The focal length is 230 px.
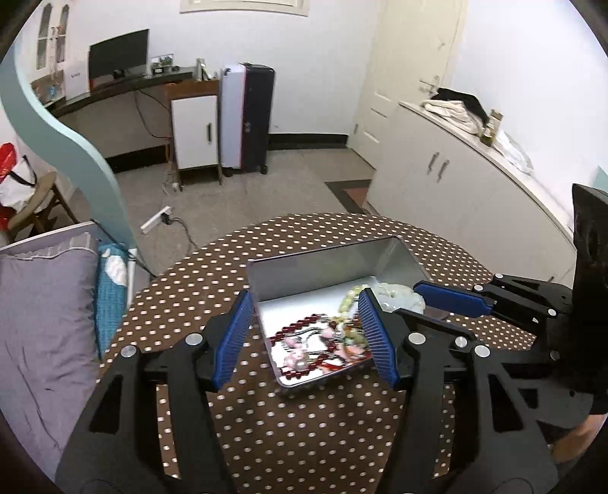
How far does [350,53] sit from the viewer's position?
1659 mm

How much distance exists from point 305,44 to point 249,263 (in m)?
2.108

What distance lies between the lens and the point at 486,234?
2.531ft

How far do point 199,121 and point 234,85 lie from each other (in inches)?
11.85

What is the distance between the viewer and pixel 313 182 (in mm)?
1736

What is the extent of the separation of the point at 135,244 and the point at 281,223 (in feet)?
1.781

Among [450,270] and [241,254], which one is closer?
[241,254]

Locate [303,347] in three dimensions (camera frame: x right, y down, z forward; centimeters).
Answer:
(-0.2, 9.5, 18.5)

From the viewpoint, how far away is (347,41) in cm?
156.7

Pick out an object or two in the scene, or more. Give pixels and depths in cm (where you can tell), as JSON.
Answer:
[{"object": "metal tin", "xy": [326, 262], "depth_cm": 20.0}, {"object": "red bead bracelet", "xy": [300, 326]}]

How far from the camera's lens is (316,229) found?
0.301m

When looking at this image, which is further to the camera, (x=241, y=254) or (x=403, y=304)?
(x=241, y=254)

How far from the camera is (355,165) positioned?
2073 mm

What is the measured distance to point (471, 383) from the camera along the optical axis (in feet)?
0.164

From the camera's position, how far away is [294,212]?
143.7 centimetres

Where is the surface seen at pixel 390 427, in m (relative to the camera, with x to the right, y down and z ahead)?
(0.071, 0.162, 0.140)

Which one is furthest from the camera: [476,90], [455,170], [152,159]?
[152,159]

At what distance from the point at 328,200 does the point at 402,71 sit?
4.121 ft
